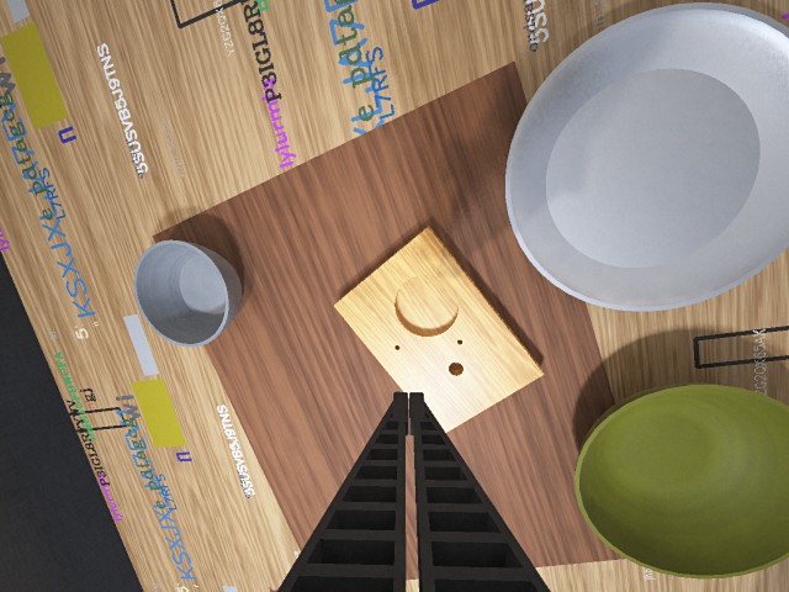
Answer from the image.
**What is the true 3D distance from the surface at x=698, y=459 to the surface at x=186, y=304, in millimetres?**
435

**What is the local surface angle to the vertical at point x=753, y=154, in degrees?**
89

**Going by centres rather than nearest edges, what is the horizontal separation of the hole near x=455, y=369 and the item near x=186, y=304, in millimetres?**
227

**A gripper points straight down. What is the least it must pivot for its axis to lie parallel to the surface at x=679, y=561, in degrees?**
22

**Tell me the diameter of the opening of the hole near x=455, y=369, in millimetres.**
11

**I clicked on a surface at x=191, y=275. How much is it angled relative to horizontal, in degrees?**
0

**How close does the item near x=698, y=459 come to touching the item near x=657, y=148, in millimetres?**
47

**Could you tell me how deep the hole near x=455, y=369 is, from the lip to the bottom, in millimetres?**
11

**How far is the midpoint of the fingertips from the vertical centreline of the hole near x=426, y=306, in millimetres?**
26

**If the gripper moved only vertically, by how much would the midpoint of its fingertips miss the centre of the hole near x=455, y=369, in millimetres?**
32

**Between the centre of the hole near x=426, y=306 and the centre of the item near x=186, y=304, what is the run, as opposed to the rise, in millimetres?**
197

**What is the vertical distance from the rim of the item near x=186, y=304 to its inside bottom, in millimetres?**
32

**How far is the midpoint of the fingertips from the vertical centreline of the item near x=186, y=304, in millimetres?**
200

